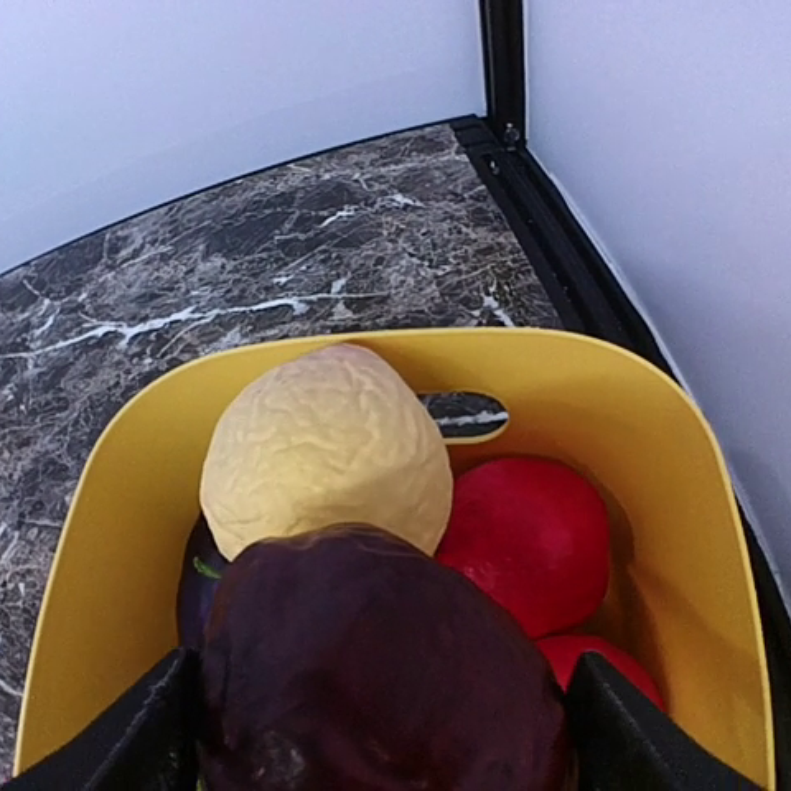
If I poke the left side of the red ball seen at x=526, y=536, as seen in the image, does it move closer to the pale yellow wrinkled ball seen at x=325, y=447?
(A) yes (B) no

B

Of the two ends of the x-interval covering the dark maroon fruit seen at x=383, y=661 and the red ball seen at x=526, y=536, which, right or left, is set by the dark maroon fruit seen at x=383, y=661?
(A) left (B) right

A

